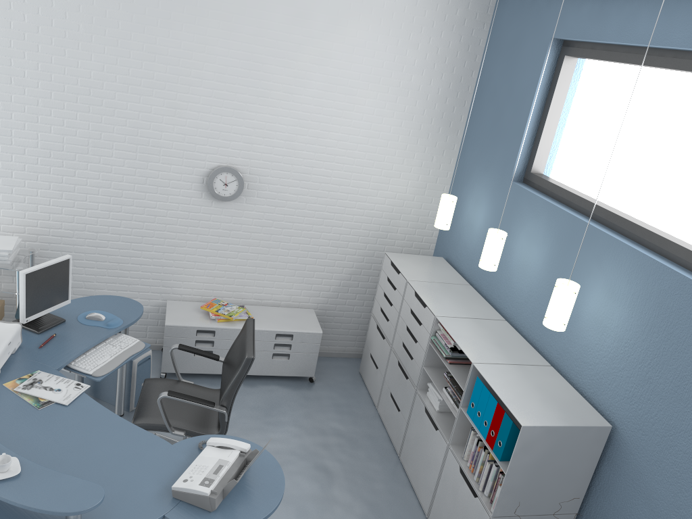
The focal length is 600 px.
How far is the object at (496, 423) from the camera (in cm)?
317.7
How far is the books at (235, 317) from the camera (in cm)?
484.6
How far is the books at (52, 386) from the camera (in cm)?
312.1
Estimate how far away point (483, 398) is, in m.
3.361
